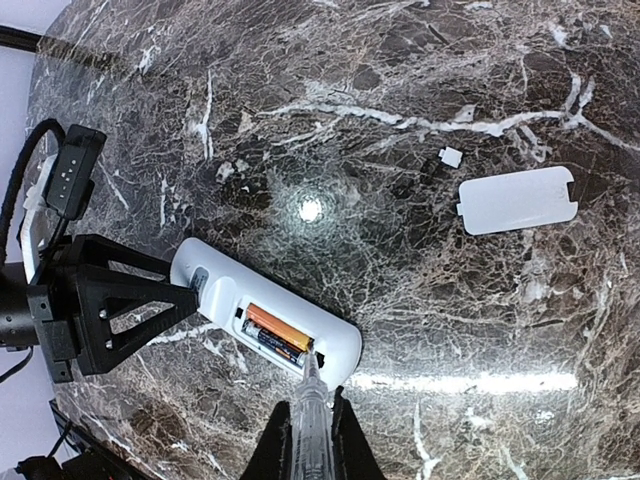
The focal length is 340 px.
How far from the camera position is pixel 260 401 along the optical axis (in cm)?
22.7

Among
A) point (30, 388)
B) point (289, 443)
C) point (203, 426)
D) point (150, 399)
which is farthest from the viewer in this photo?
point (30, 388)

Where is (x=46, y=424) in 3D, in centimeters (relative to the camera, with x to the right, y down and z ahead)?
(-52.4, 36.4, 47.1)

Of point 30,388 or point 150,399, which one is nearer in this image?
point 150,399

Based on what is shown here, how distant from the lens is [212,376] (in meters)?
0.25

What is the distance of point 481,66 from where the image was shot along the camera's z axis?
0.15 metres

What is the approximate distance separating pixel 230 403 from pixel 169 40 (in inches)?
12.19

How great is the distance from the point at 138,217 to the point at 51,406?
1.747 ft

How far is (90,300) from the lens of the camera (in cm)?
15.8

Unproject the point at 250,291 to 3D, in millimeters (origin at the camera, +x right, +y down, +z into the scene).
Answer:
(-35, 30, 198)

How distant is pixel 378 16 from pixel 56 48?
1.719 ft

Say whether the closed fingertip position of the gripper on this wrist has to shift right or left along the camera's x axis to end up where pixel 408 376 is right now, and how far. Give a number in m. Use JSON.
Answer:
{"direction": "right", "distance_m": 0.055}

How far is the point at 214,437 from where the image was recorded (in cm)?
25.5

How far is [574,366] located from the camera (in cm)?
13.5

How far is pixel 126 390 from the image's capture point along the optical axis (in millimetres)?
315

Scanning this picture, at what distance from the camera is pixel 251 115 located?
0.700 feet

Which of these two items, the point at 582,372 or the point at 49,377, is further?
the point at 49,377

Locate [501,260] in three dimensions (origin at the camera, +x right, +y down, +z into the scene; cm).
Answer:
(9.5, 1.0, 15.3)

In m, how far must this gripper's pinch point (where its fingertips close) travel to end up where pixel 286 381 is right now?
0.13

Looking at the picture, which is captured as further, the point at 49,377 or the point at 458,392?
the point at 49,377

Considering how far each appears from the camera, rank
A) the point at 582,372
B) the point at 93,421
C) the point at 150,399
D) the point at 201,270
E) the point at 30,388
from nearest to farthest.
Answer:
the point at 582,372
the point at 201,270
the point at 150,399
the point at 93,421
the point at 30,388

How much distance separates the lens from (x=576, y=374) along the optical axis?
13.4 centimetres

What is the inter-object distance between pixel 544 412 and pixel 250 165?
23.3cm

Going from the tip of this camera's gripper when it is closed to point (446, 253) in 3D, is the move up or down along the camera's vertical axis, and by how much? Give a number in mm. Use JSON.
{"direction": "up", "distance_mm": 45}

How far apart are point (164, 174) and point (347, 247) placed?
0.537 ft

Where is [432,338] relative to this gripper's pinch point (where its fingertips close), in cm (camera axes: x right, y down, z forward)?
(6.5, 0.0, 7.7)

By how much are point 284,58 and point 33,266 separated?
0.640 feet
